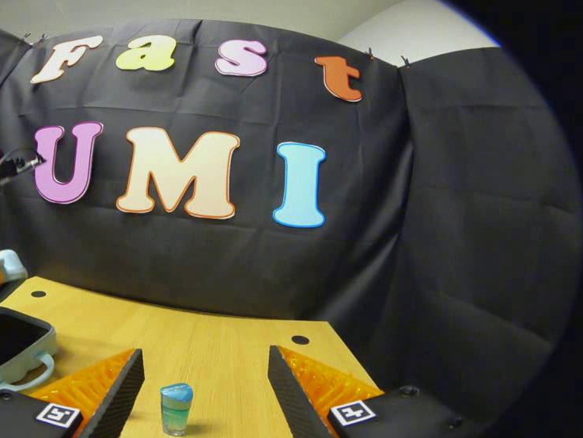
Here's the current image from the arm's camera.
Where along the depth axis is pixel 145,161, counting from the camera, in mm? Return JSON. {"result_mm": 667}
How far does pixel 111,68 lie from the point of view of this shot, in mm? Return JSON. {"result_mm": 619}
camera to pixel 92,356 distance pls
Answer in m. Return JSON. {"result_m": 0.341}
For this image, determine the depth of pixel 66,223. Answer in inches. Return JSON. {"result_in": 22.8}
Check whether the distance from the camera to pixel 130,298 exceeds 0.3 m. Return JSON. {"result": true}
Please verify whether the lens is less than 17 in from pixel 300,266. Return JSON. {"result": false}
